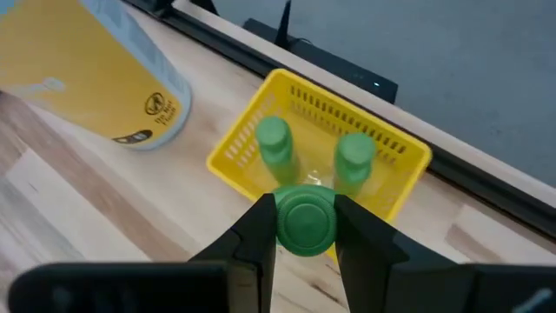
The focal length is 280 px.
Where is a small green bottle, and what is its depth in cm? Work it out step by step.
Location: (273, 133)
Endpoints: (262, 155), (293, 146)
Size in pixels = sqrt((293 - 262)^2 + (155 - 146)^2) = 32 px
Actual size: about 2.4 cm
Depth = focal length * actual size / size in pixels = 280 * 2.4 / 32 = 21.0 cm
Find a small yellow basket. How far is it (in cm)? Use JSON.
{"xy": [321, 116], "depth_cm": 27.5}
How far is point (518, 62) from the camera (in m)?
1.135
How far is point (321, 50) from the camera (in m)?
0.726
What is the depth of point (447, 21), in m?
1.228
